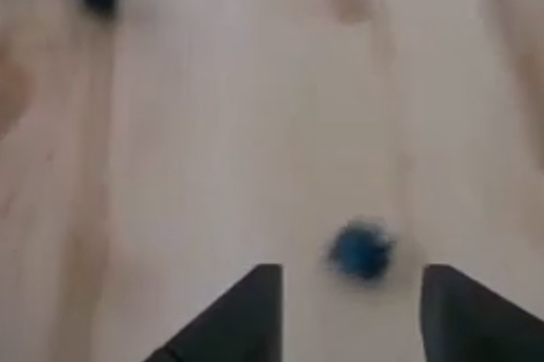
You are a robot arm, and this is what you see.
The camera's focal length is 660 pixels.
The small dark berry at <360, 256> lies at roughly 0.17 m from the camera.
